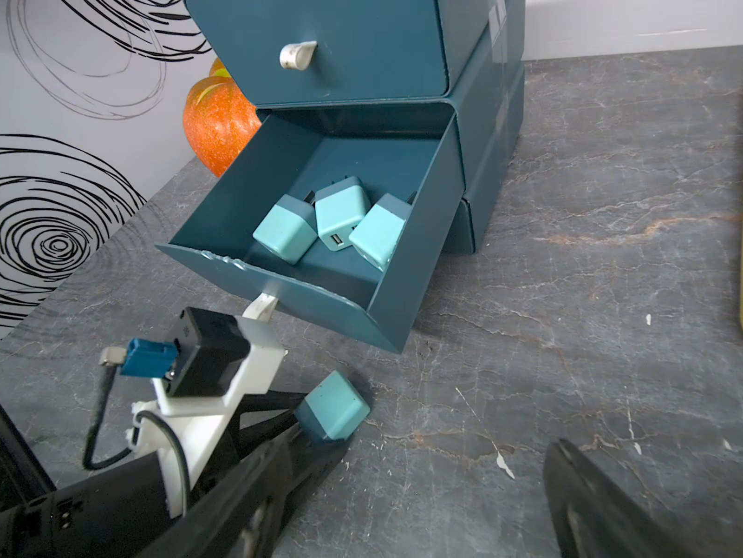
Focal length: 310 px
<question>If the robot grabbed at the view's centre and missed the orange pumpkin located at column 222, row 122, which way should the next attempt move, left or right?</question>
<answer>Left</answer>
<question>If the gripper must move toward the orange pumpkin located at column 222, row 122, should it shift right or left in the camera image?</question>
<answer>Left</answer>
